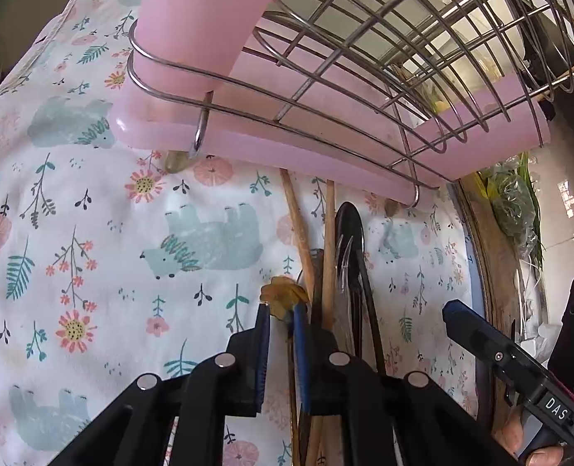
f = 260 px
Tell me how far into the scene the spot at pixel (69, 176) sits, measured from the camera.
Answer:
About 3.9 inches.
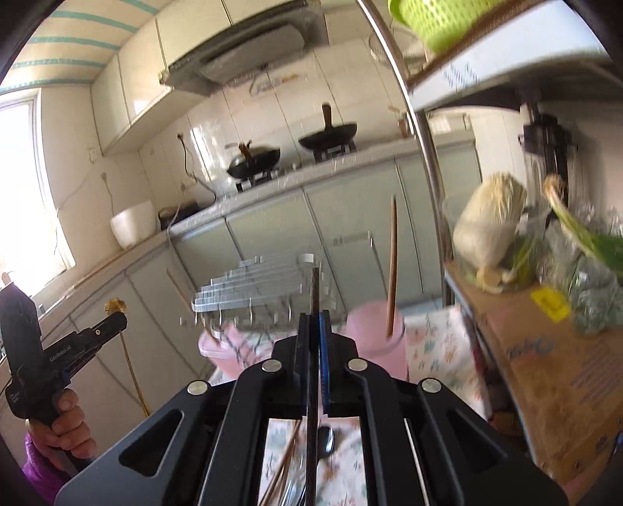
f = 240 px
Tell me how far into the scene the spot at pixel (148, 225) sits, measured from the camera.
Answer:
About 47.5 inches.
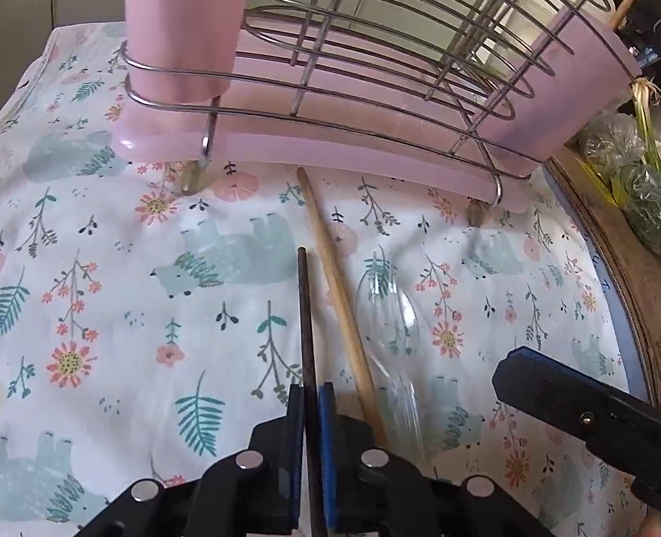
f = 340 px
Tell me how far into the scene the spot at pixel (109, 132) sits, measured from the camera.
Answer:
About 6.2 inches.
